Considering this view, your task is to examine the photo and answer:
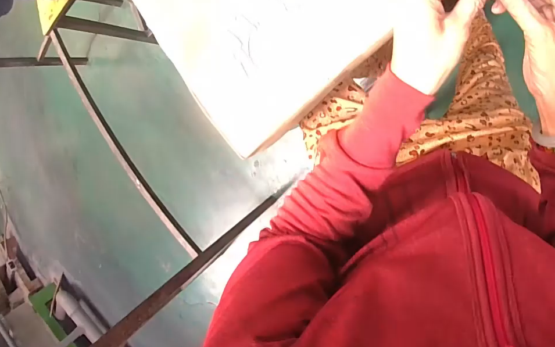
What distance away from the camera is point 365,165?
299 mm

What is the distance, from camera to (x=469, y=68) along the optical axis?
62.1cm

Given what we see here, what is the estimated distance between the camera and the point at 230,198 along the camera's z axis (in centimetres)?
140.8

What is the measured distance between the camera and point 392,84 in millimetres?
263

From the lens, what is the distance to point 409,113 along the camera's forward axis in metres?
0.27

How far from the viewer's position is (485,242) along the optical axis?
220 mm

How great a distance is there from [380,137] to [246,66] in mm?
232

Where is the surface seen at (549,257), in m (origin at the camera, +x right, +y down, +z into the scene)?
(0.184, 0.066, 0.192)

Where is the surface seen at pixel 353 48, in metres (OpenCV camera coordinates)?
(0.084, -0.144, 0.388)

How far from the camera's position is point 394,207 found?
363 mm

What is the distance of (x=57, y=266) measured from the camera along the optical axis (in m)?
2.17

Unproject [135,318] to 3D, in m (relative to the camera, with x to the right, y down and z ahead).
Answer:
(-0.300, 0.290, 0.641)

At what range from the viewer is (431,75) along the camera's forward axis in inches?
9.45
